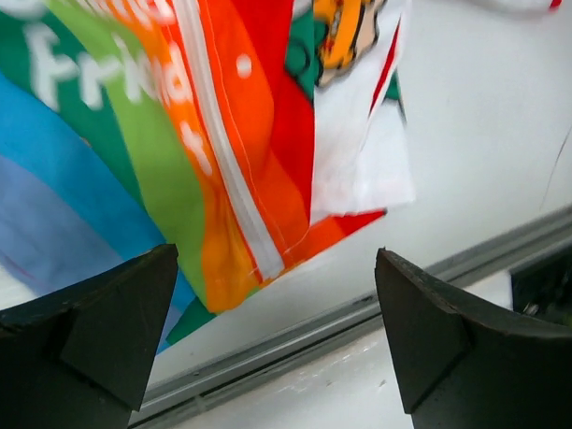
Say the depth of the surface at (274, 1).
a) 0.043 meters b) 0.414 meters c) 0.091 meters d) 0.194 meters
d
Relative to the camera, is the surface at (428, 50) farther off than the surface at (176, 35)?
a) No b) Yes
b
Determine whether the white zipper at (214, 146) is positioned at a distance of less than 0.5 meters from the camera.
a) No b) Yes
b
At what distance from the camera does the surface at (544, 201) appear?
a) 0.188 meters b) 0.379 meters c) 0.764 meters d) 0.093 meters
b
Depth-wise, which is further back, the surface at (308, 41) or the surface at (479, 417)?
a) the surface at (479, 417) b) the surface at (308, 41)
b
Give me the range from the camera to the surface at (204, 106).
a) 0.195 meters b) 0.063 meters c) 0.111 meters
a
